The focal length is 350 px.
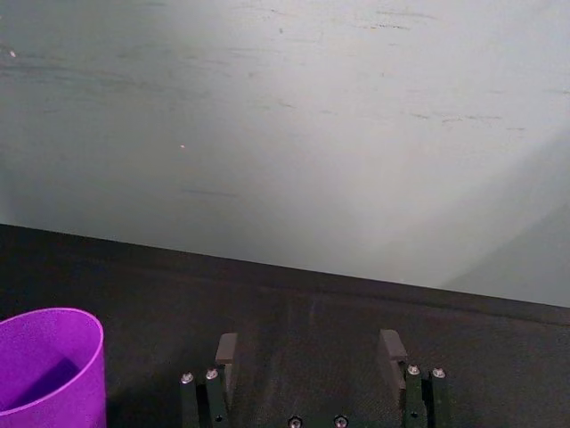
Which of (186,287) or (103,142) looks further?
(103,142)

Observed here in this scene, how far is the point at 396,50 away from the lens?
0.56 m

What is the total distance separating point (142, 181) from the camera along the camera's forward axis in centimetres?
72.2

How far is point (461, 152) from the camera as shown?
1.986ft

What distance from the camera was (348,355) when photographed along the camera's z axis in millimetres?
291

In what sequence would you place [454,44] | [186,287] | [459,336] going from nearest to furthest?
[459,336] < [186,287] < [454,44]

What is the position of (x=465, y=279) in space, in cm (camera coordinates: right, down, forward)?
(36.7, 13.2, 70.7)

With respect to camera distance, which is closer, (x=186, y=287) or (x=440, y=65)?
(x=186, y=287)

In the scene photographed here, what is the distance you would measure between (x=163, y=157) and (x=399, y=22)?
18.94 inches

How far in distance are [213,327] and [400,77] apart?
0.49m

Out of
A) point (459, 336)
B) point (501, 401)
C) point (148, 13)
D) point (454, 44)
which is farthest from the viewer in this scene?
point (148, 13)

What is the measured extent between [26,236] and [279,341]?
33.2 cm

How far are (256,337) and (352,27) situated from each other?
19.33 inches

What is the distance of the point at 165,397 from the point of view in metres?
0.25

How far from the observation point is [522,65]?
1.760 ft

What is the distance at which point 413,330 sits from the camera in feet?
1.05

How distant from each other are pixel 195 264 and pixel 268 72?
37.3cm

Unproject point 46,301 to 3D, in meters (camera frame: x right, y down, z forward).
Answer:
(-0.219, 0.081, 0.321)

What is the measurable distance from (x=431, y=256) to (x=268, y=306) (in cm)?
47.2

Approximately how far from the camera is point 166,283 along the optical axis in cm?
35.5

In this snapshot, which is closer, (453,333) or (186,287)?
(453,333)

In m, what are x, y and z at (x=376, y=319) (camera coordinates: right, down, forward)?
(0.086, 0.098, 0.326)

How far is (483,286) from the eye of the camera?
2.326 feet
